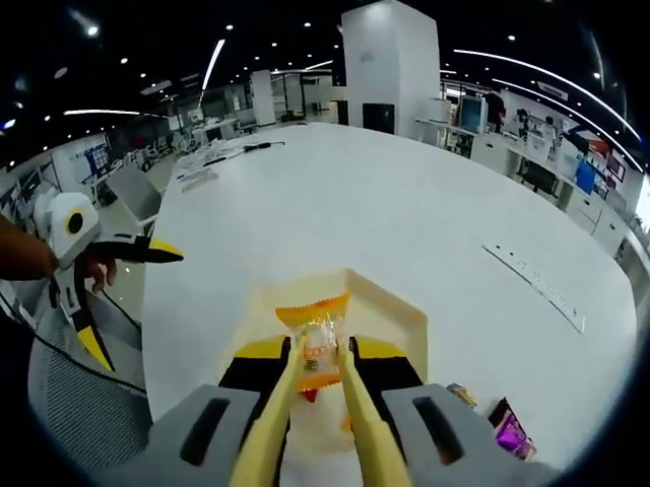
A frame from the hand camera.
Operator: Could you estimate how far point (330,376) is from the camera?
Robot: 10.7 cm.
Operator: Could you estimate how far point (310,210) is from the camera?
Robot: 44.7 cm.
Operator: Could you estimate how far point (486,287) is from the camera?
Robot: 25.2 cm.
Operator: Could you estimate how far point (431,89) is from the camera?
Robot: 219.3 cm.
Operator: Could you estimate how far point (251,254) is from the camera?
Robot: 35.2 cm.
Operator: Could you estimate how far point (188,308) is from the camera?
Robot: 26.4 cm.
